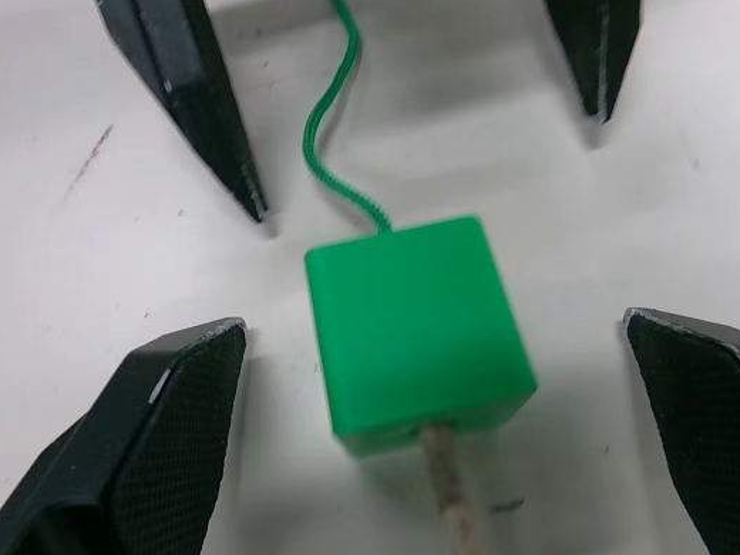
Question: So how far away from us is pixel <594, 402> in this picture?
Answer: Roughly 3.8 inches from the viewpoint.

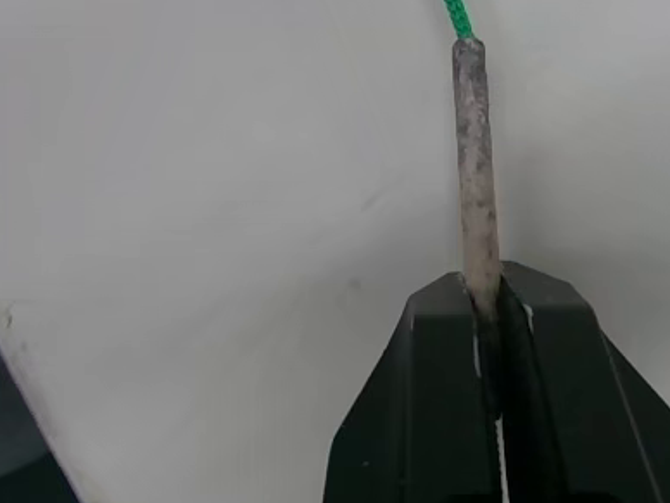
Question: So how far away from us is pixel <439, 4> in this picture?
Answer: Roughly 4.1 inches from the viewpoint.

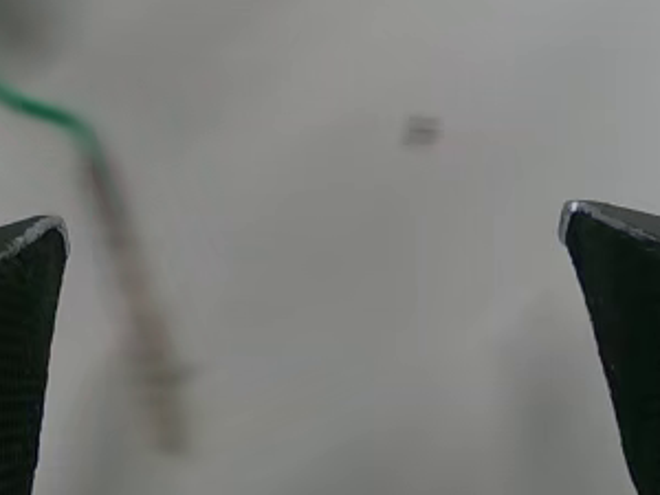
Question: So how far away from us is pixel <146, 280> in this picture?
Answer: Roughly 5.7 inches from the viewpoint.

